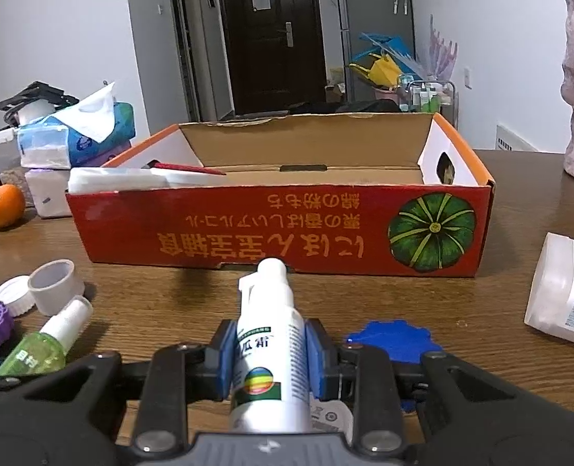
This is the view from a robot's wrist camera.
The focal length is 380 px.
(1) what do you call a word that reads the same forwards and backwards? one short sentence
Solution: it's called a palindrome.
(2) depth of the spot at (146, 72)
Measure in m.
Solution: Looks like 2.54m.
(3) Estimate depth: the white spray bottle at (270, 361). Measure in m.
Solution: 0.11m from the camera.
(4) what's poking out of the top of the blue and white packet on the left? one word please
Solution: tissue
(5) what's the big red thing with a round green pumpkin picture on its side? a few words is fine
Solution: an open box
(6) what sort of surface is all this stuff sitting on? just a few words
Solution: a brown wooden table
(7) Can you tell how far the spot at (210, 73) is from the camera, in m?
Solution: It's roughly 3.90m from the lens.
